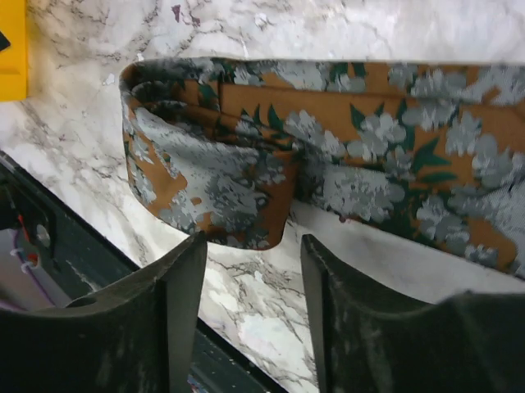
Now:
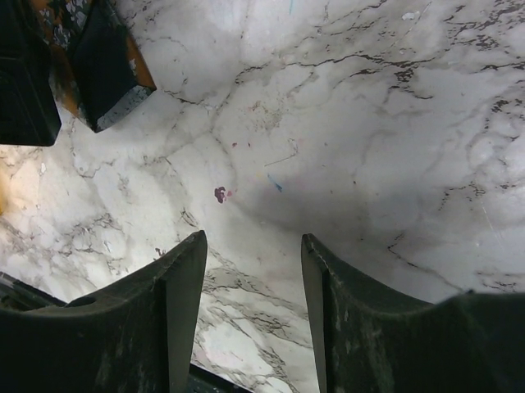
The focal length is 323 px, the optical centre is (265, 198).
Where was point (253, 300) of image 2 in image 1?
hidden
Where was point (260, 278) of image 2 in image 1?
hidden
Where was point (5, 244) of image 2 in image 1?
[20, 128]
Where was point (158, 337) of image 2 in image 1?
on the gripper
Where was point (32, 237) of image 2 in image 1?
[62, 139]
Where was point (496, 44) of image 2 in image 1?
out of view
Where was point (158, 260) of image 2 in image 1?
on the gripper
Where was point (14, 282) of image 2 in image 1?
[18, 168]
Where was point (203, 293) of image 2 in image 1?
[267, 285]
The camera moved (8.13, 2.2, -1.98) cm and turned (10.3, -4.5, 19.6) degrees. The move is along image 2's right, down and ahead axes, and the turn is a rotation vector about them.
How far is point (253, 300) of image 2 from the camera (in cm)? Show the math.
In image 1: hidden, so can't triangulate
Depth by eye ~ 18.5 cm
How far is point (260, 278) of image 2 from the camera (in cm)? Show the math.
In image 1: hidden, so can't triangulate
Depth by eye ~ 17.7 cm
